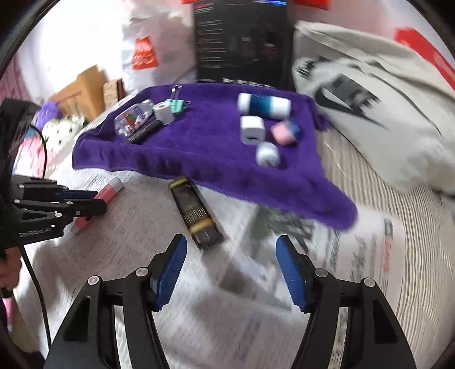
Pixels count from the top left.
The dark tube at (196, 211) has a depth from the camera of 146mm.
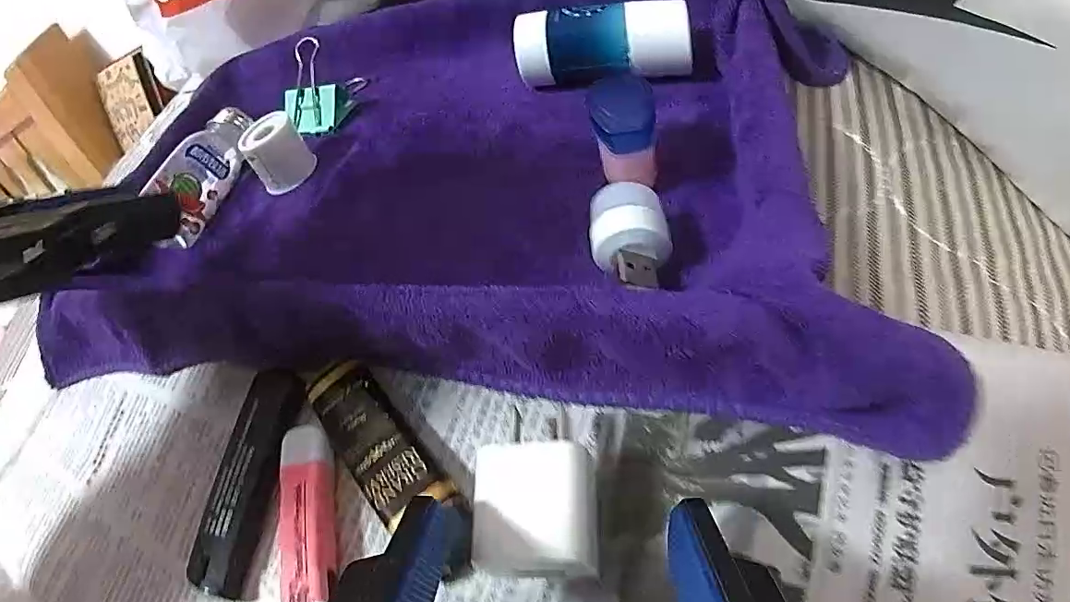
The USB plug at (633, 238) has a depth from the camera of 154mm.
